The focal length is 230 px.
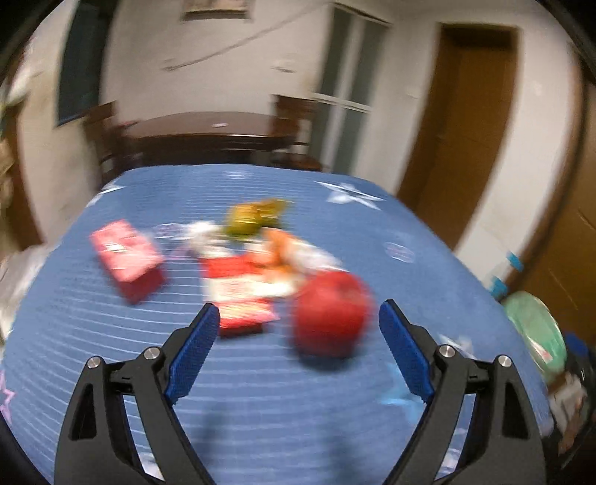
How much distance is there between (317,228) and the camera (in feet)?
1.229

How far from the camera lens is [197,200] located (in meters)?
0.385

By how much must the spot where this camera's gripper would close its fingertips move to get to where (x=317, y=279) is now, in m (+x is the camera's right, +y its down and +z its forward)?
(0.015, -0.007, 0.058)

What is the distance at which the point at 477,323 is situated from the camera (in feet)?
0.817

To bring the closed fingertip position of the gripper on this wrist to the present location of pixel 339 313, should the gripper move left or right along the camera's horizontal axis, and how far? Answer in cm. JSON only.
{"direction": "right", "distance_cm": 3.0}

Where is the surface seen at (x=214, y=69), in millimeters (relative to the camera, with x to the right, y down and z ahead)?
(-762, -1568, 1477)

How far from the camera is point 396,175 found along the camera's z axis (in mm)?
2047

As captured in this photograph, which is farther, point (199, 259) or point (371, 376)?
point (199, 259)

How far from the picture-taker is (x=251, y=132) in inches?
37.72

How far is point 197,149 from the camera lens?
0.882 meters

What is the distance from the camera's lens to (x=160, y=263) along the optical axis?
0.707ft

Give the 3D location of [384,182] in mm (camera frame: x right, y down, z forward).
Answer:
(892, -674, 2242)

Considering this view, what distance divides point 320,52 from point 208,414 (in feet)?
8.098

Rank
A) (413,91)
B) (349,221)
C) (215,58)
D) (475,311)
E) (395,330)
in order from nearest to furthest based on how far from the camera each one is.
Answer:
1. (395,330)
2. (475,311)
3. (349,221)
4. (215,58)
5. (413,91)

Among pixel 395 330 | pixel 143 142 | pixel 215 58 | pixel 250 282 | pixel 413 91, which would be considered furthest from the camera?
pixel 413 91

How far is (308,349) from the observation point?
0.187m

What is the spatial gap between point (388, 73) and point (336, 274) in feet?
8.772

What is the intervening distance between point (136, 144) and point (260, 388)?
3.637 feet

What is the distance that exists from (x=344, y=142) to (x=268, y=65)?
1177 mm

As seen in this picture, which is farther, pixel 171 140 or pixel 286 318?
pixel 171 140

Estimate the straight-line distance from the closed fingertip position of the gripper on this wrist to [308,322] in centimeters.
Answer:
4.8

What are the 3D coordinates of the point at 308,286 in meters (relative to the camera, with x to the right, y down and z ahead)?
(0.006, 0.033, 0.185)

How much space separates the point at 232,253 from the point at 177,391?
23.9 cm

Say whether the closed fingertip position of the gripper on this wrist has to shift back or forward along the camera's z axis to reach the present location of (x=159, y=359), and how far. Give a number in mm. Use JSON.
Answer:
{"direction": "back", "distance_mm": 68}

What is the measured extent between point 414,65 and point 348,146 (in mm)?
1230

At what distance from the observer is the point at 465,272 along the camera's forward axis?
347 mm

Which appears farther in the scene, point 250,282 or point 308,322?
point 250,282
